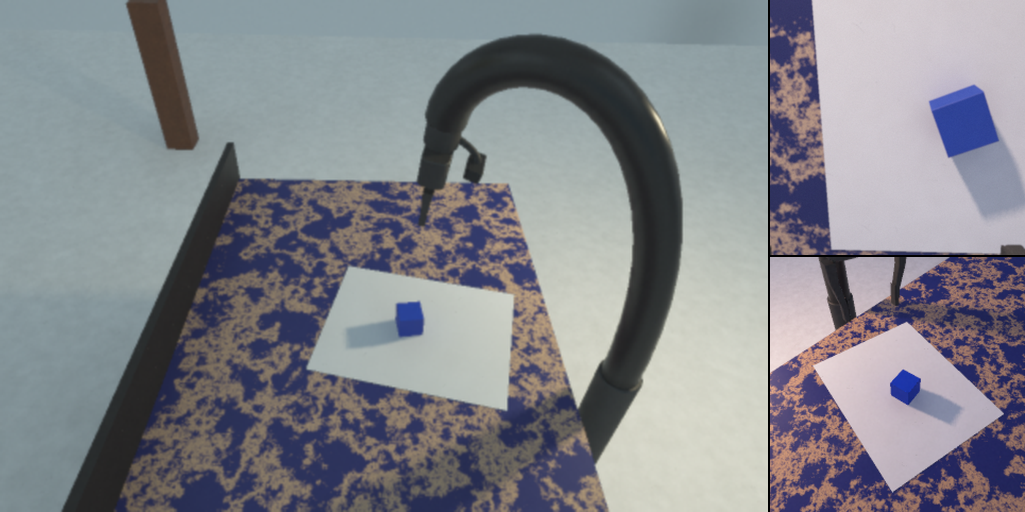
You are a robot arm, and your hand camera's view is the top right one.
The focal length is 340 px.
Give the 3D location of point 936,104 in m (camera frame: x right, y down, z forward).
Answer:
(0.042, -0.025, 0.363)

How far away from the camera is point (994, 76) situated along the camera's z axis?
1.270ft

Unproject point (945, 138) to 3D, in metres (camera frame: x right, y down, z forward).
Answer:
(0.049, 0.012, 0.351)

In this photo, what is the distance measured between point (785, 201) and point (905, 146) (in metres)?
0.177

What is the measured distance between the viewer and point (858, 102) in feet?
1.315

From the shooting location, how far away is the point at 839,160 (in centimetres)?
42.0

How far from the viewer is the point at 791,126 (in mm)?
413

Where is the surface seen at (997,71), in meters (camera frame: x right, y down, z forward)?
(0.112, -0.063, 0.386)

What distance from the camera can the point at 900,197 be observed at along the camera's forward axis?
0.429 metres

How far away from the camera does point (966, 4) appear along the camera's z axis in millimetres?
369

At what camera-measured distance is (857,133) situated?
0.410 metres

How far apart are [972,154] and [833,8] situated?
9.12 inches

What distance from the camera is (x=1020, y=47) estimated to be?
378mm

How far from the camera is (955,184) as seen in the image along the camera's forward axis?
0.422 m
